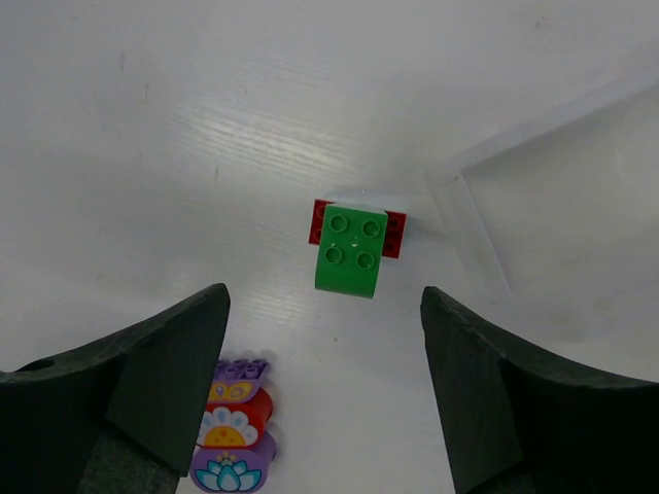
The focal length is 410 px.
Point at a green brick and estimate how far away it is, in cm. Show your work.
Pixel: (353, 232)
Edge pixels: (343, 292), (357, 209)
Apparent size = √((357 − 343)² + (292 − 209)²) = 84 px
Real size ≈ 4.4 cm
Depth = focal length × real size / apparent size = 410 × 4.4 / 84 = 21.5 cm
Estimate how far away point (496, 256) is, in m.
0.309
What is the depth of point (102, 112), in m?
0.320
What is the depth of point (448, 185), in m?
0.303
